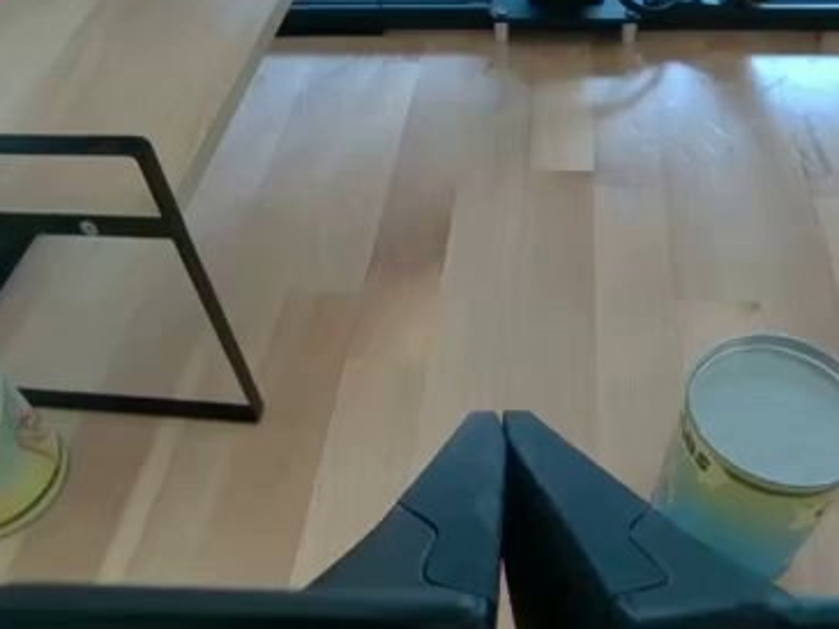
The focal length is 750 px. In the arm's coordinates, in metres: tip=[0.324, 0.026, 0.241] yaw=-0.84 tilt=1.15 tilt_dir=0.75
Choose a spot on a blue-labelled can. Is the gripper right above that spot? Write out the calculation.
Blue-labelled can: pixel (775, 434)
Going straight down, the gripper lands: below the picture
Error right in the picture ≈ 0.111 m
Error up in the picture ≈ 0.102 m
Picture right, in the arm's axes = (cos(yaw), sin(yaw)) = (cos(-0.84), sin(-0.84)) = (0.667, -0.745)
Picture up, in the arm's axes = (-sin(yaw), cos(yaw)) = (0.745, 0.667)
Move = error right × picture right + error up × picture up = 0.111 × (0.667, -0.745) + 0.102 × (0.745, 0.667) = (0.150, -0.015) m
Goal = tip + move = (0.324, 0.026) + (0.150, -0.015) = (0.474, 0.011) m
Length of the move = √(0.150² + (-0.015)²) = 0.151 m
Lined up (within 0.02 m)? 0.151 ≥ 0.02, so no
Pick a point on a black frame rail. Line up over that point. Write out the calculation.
Black frame rail: pixel (1, 224)
Going straight down, the gripper lands: below the picture
Error right in the picture ≈ -0.193 m
Error up in the picture ≈ 0.183 m
Picture right, in the arm's axes = (cos(yaw), sin(yaw)) = (cos(-0.84), sin(-0.84)) = (0.667, -0.745)
Picture up, in the arm's axes = (-sin(yaw), cos(yaw)) = (0.745, 0.667)
Move = error right × picture right + error up × picture up = -0.193 × (0.667, -0.745) + 0.183 × (0.745, 0.667) = (0.008, 0.266) m
Goal = tip + move = (0.324, 0.026) + (0.008, 0.266) = (0.332, 0.292) m
Length of the move = √(0.008² + 0.266²) = 0.266 m
Already lined up (within 0.02 m)? 0.266 ≥ 0.02, so no
